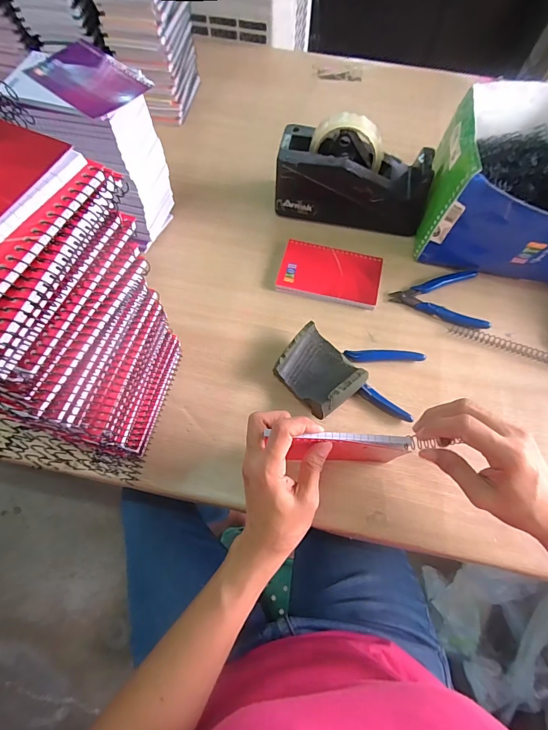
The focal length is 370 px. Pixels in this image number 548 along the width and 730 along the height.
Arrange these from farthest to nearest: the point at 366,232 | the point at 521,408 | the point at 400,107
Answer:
1. the point at 400,107
2. the point at 366,232
3. the point at 521,408

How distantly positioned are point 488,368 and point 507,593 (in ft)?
3.015

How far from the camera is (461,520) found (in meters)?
0.372

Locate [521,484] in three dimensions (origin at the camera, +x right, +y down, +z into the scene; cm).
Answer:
(18.3, 8.9, 27.5)

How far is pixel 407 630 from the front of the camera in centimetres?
45.4

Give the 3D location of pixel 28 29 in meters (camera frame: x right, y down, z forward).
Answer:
(-0.364, -0.497, 0.549)

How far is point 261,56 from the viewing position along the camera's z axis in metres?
0.732

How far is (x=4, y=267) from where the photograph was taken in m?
0.172

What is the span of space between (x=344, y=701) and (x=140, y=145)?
53.5cm

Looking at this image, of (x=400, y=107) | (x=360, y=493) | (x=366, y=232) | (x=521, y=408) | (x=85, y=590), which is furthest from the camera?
(x=85, y=590)

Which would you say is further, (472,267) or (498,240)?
(472,267)

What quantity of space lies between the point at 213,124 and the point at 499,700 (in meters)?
1.477

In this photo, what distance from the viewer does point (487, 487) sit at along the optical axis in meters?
0.291

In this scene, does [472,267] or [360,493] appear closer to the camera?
[360,493]

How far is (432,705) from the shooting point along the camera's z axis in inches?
8.15

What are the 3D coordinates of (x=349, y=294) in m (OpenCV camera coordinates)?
(0.097, -0.090, 0.477)

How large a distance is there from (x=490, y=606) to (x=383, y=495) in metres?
0.982

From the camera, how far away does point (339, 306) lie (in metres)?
0.478

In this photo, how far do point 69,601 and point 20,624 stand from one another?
0.466 feet

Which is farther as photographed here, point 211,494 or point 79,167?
point 211,494

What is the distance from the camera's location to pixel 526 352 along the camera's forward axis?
45.5 cm

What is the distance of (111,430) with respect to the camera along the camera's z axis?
12.52 inches

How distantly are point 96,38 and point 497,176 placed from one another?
1.991ft
